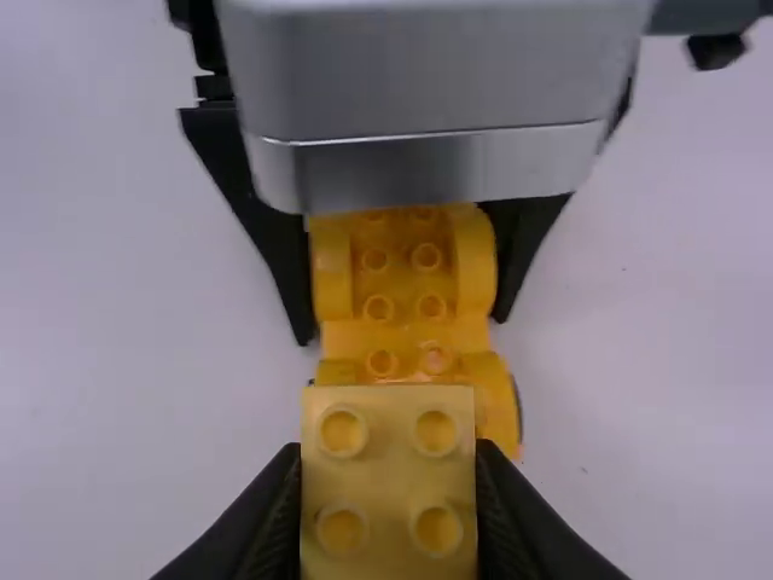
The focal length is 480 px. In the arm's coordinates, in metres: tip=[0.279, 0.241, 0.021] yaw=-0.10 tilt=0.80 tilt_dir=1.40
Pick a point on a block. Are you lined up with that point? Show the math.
Block: at (389, 485)
Going straight down, the gripper lands at: (391, 469)
Error right in the image ≈ -0.001 m
Error up in the image ≈ -0.002 m
Image right, in the arm's axes = (cos(yaw), sin(yaw)) = (cos(-0.10), sin(-0.10)) = (0.995, -0.100)
Image up, in the arm's axes = (-sin(yaw), cos(yaw)) = (0.100, 0.995)
Move = error right × image right + error up × image up = -0.001 × (0.995, -0.100) + (-0.002) × (0.100, 0.995) = (-0.001, -0.002) m
New position = tip + move = (0.279, 0.241) + (-0.001, -0.002) = (0.278, 0.239) m
Length of the move = √((-0.001)² + (-0.002)²) = 0.002 m
Lined up (within 0.02 m)? 0.002 < 0.02, so yes
